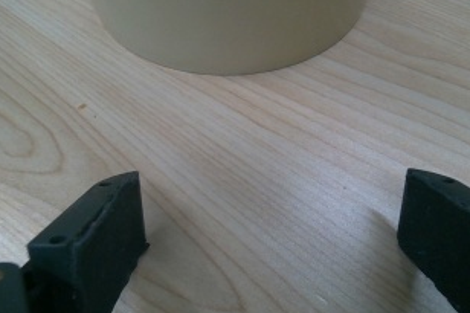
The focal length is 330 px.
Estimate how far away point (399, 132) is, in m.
0.122
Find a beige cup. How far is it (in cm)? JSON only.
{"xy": [226, 22], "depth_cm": 11.4}
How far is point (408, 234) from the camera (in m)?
0.088
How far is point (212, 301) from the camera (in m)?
0.093
